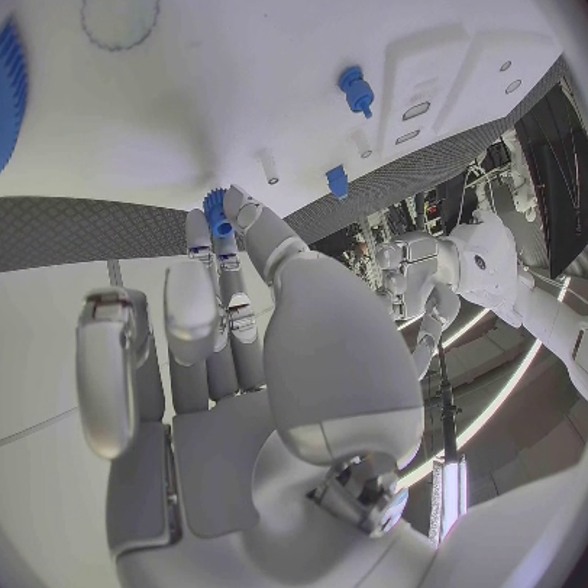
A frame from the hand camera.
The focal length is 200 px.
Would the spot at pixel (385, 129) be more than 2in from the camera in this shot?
yep
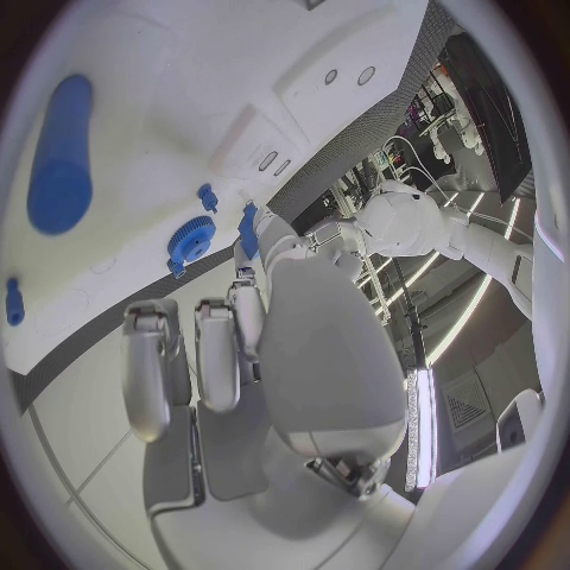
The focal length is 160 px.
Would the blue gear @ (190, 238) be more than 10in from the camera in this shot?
nope
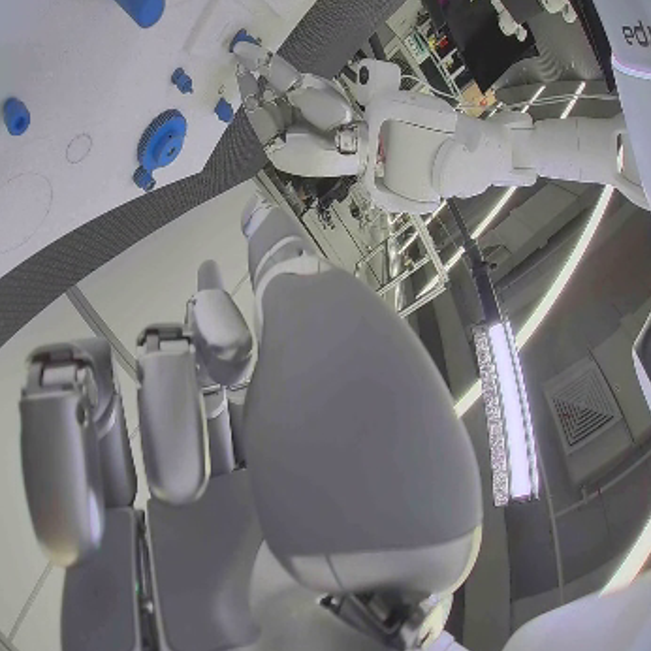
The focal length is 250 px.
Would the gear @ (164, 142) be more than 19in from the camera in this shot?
nope
